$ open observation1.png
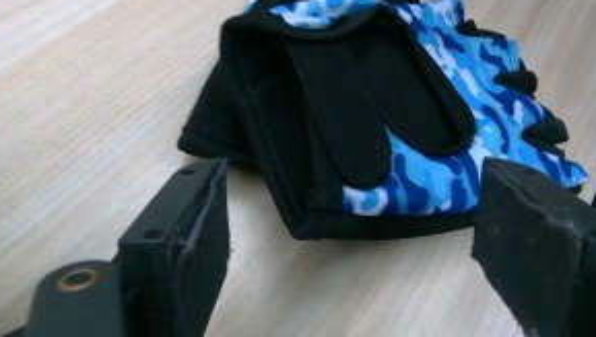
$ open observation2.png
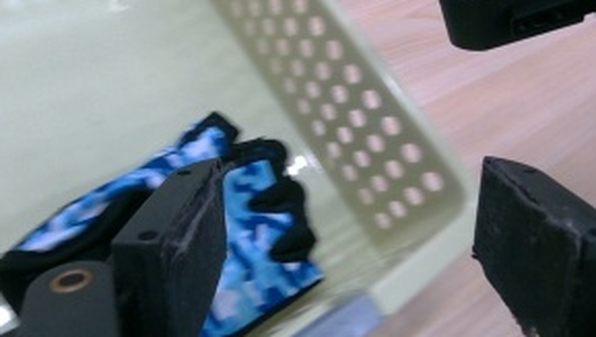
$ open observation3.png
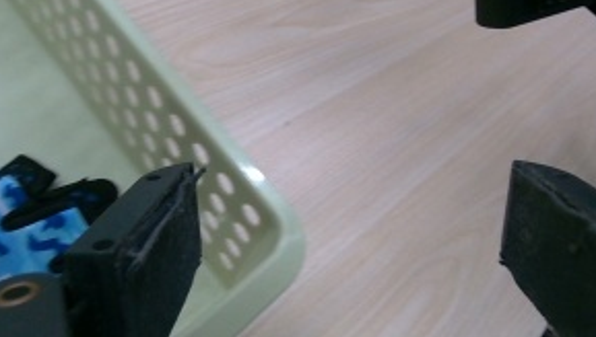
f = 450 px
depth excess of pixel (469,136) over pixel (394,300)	3.1 inches.
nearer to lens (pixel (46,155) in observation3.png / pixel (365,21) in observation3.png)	Pixel (46,155) in observation3.png.
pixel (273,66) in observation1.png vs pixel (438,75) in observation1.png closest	Pixel (273,66) in observation1.png.
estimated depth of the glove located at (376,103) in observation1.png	4.6 inches.
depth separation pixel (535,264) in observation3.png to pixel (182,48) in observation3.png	7.7 inches.
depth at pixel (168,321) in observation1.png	2.6 inches.
